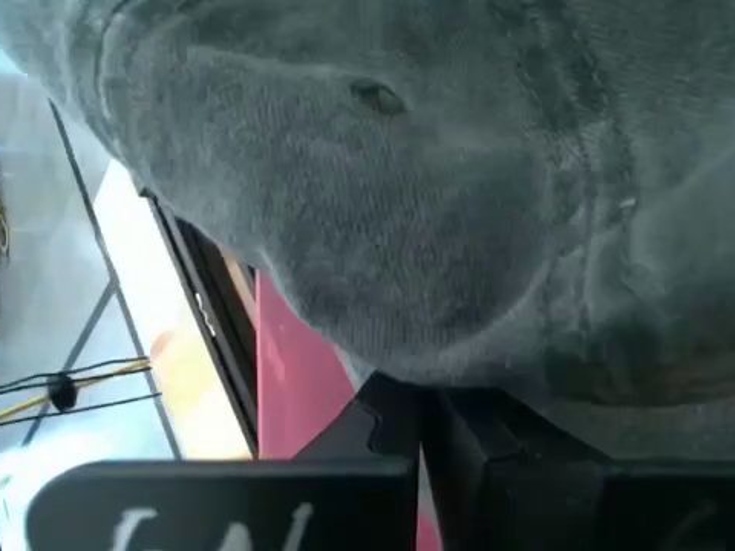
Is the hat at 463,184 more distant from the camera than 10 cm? No.
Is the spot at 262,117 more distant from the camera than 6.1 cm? Yes.
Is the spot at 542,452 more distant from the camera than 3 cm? Yes.
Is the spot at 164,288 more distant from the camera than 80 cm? No.
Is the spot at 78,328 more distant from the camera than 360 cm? No.
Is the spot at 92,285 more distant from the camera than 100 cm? Yes.
